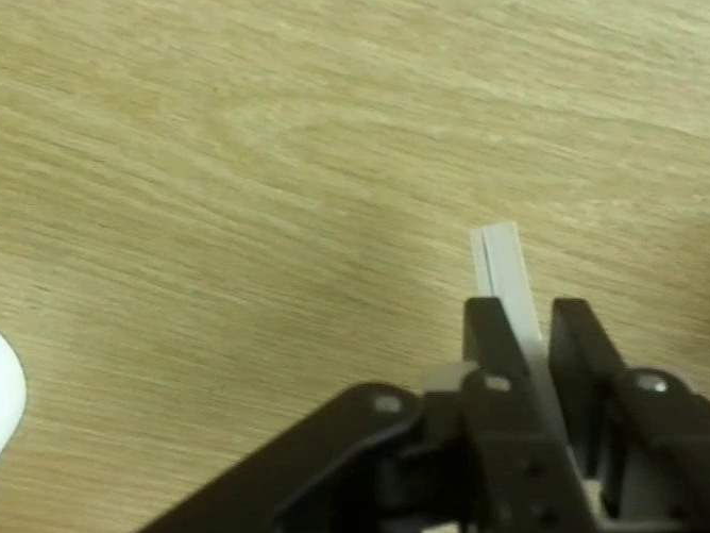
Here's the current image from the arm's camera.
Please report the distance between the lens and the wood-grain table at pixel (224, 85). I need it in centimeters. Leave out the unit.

25.5

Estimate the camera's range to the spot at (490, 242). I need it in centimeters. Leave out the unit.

21.8

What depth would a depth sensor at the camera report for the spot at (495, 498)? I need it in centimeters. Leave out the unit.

9.2

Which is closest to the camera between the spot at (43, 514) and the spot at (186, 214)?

spot at (186, 214)

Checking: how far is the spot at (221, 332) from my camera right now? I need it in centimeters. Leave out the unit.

28.8

